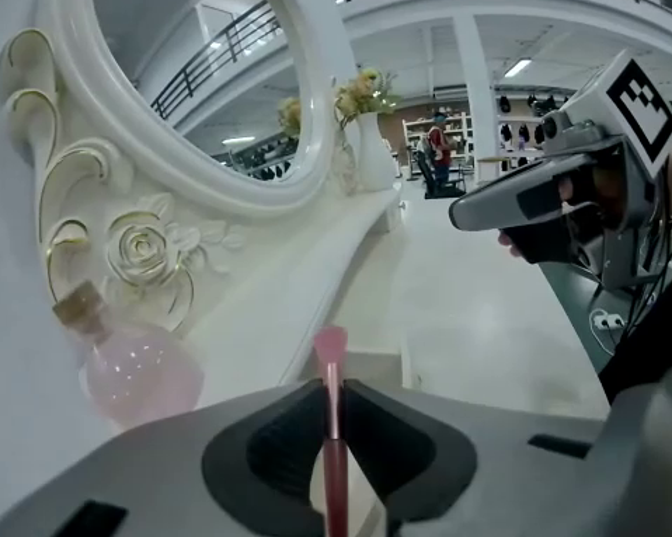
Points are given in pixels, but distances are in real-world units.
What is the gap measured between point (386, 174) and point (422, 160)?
3038mm

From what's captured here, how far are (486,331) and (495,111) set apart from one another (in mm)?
3031

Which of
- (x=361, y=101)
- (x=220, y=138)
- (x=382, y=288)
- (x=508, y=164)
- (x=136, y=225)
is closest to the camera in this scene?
(x=136, y=225)

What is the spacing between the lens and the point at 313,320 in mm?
170

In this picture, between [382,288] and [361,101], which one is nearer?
[382,288]

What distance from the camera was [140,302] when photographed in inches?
5.32

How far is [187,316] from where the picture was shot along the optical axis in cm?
18.0

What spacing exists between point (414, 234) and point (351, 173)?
23.0 cm

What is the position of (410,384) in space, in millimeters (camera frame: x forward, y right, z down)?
(120, 48, 74)

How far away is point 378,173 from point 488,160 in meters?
2.42

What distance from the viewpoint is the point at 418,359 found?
210mm

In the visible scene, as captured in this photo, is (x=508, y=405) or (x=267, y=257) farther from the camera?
(x=267, y=257)

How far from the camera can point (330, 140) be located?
431 millimetres

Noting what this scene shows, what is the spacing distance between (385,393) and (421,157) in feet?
11.72

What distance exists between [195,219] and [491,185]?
0.27 metres

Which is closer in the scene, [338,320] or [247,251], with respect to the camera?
[247,251]

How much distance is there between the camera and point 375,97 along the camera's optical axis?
1.406 feet

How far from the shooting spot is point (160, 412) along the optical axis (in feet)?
0.30

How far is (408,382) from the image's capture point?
12.1 cm

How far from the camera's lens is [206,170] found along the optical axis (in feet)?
0.61

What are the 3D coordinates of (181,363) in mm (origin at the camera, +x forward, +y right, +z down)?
(120, -109, 67)

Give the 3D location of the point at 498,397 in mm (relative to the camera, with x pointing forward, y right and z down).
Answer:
(149, 152, 118)

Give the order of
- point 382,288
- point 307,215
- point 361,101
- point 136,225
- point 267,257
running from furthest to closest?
point 361,101
point 307,215
point 382,288
point 267,257
point 136,225
